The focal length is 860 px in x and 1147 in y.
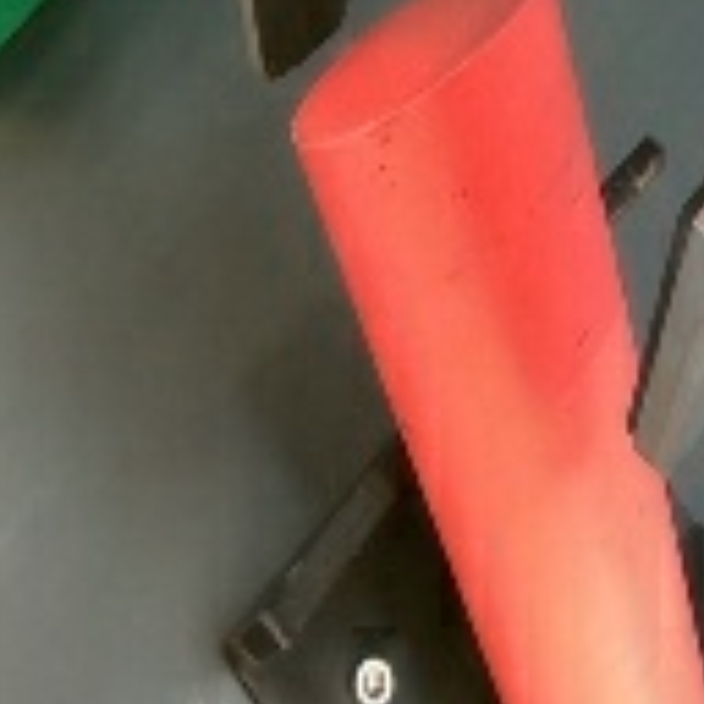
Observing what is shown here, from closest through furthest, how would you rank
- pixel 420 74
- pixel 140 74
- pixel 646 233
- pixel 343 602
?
pixel 420 74
pixel 343 602
pixel 140 74
pixel 646 233

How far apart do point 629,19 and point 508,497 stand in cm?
19.1

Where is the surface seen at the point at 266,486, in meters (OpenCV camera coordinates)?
(-0.022, 0.027, 0.230)

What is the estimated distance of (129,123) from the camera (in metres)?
0.243

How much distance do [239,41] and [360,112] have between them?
0.445ft

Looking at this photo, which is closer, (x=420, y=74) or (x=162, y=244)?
(x=420, y=74)

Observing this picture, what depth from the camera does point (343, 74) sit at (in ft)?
0.482

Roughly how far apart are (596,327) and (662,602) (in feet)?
0.192

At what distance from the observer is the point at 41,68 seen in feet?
0.789

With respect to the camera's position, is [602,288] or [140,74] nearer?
[602,288]

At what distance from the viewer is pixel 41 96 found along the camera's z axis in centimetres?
23.9

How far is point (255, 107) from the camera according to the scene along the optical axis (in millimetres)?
254

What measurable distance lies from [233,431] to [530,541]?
9.6 centimetres

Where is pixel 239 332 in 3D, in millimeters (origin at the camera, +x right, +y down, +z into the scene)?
(-30, -4, 237)

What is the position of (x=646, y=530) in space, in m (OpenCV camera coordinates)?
(0.062, 0.028, 0.175)

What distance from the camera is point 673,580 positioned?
0.188 metres

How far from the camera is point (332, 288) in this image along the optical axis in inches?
9.72

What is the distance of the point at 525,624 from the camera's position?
0.170 metres

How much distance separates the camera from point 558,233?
5.65 inches

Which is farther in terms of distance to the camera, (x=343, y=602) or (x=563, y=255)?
(x=343, y=602)

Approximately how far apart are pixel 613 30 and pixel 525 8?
0.179 meters

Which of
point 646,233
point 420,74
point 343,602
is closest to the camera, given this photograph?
point 420,74

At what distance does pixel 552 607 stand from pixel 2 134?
0.168 m
